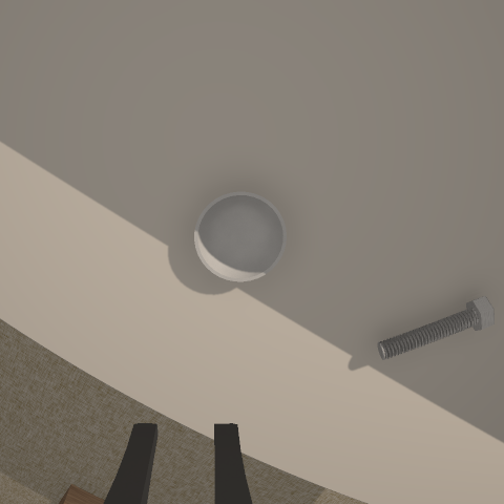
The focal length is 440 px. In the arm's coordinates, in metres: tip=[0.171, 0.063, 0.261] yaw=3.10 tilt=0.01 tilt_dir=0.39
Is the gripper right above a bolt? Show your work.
Bolt: pixel (441, 328)
Going straight down, the gripper lands at: (208, 234)
Offset right in the picture ~ 0.227 m
Offset up in the picture ~ -0.094 m
Picture right, in the arm's axes = (cos(yaw), sin(yaw)) = (cos(3.10), sin(3.10)) = (-0.999, 0.042)
Picture up, in the arm's axes = (-sin(yaw), cos(yaw)) = (-0.042, -0.999)
Move = offset right * picture right + offset up * picture up = 0.227 * (-0.999, 0.042) + (-0.094) * (-0.042, -0.999) = (-0.223, 0.103) m
New position = tip + move = (0.171, 0.063) + (-0.223, 0.103) = (-0.052, 0.166) m
Length of the move = sqrt((-0.223)**2 + 0.103**2) = 0.246 m
Lined up (within 0.02 m)? 0.246 >= 0.02, so no
